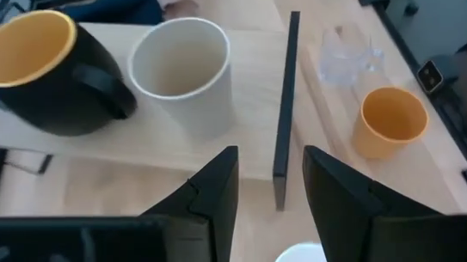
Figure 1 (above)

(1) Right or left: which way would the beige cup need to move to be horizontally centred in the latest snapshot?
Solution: left
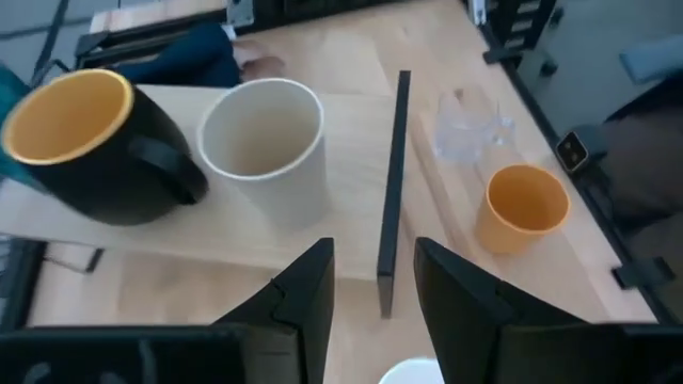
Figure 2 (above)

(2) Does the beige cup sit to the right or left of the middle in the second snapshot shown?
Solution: right
